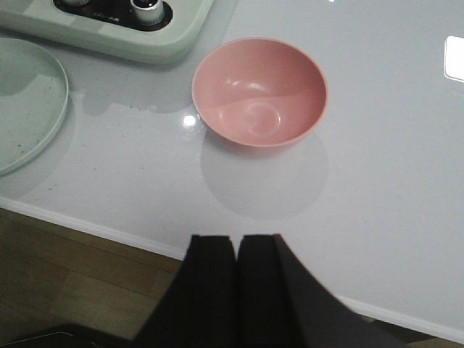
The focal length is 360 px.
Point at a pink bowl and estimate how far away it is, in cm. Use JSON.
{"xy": [259, 90], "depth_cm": 39.9}
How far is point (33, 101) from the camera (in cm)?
39.9
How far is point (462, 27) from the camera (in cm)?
48.0
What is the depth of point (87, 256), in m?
1.11
